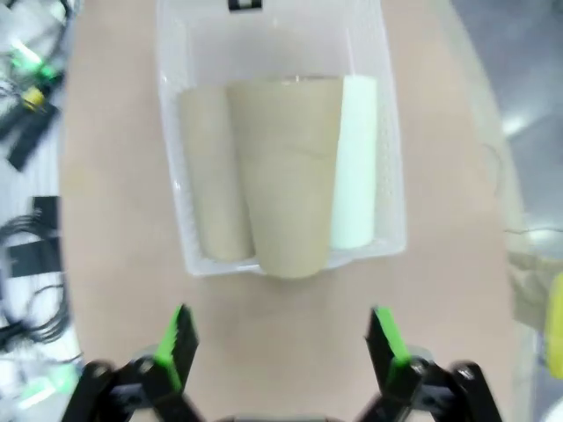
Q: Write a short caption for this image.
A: Gripper facing a bin of cups
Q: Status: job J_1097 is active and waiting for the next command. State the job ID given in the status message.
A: The job ID is J_1097.
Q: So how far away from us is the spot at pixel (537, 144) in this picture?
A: 140.1 cm
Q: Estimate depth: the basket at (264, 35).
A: 38.6 cm
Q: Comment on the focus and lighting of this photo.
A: The photo is brightly lit but soft and somewhat blurry, especially toward the edges.
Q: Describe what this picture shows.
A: A white plastic bin holding two tan cup-like objects and a pale mint one sits on a tan surface, with two black and green gripper fingers at the bottom of the view.
